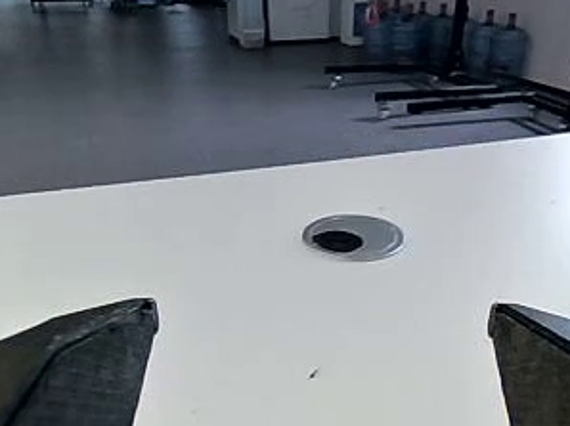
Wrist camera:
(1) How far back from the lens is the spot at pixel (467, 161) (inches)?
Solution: 17.4
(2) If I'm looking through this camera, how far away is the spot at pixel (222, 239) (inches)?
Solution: 13.0
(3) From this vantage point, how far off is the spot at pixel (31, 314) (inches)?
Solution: 10.5
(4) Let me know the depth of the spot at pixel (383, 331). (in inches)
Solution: 9.7
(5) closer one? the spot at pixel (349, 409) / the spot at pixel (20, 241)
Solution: spot at pixel (349, 409)
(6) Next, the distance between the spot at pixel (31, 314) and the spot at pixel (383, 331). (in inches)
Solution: 6.1
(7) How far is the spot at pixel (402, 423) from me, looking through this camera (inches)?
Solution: 7.7
